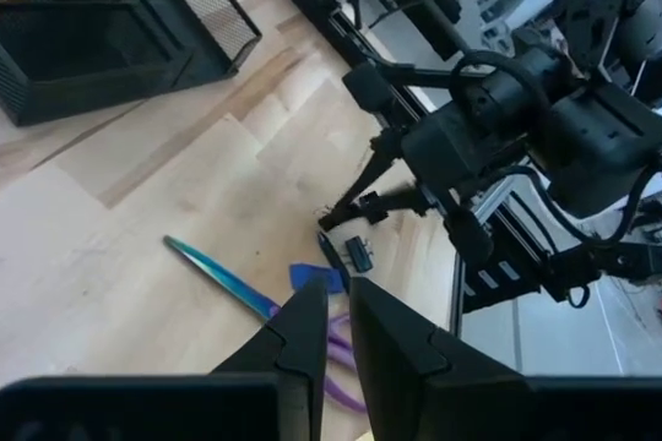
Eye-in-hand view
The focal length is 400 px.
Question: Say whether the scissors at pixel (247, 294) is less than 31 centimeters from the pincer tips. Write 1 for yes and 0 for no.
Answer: 1

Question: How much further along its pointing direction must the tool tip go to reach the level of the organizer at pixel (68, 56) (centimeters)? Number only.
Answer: 18.9

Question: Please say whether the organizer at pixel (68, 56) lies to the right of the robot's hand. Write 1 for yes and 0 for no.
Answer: 0

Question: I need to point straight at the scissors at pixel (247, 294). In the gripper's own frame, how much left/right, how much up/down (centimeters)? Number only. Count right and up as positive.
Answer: -5.0, -8.5

